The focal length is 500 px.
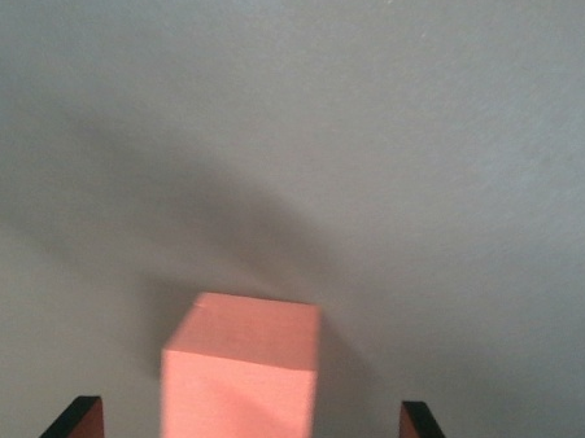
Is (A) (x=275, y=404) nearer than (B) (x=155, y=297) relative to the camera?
Yes

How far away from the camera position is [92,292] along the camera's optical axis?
253mm

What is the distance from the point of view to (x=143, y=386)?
26.3 centimetres

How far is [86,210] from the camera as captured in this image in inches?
9.55

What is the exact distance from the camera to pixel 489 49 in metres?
0.211

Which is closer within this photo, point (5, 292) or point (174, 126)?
point (174, 126)

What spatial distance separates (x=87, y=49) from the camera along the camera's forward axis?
0.225 m

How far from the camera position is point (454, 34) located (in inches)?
8.30

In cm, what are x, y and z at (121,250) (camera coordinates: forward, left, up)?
(24.6, 8.5, -1.6)

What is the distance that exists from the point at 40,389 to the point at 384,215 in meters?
0.207

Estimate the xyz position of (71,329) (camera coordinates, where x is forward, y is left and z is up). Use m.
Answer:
(0.259, 0.116, -0.058)

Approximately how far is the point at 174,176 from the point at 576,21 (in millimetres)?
182

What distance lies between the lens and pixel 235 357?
0.604 feet

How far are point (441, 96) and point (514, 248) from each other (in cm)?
7.6

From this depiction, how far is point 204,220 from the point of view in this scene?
23.9cm

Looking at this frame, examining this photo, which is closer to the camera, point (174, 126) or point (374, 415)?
point (174, 126)

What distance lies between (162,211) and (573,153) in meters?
0.186

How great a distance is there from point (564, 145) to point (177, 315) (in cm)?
19.5

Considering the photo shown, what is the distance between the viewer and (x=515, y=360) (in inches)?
9.51

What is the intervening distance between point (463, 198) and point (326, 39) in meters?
0.092

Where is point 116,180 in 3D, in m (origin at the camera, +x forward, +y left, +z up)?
(0.238, 0.084, 0.018)

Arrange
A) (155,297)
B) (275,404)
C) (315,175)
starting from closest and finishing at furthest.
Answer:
(275,404), (315,175), (155,297)

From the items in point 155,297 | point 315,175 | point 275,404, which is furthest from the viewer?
point 155,297
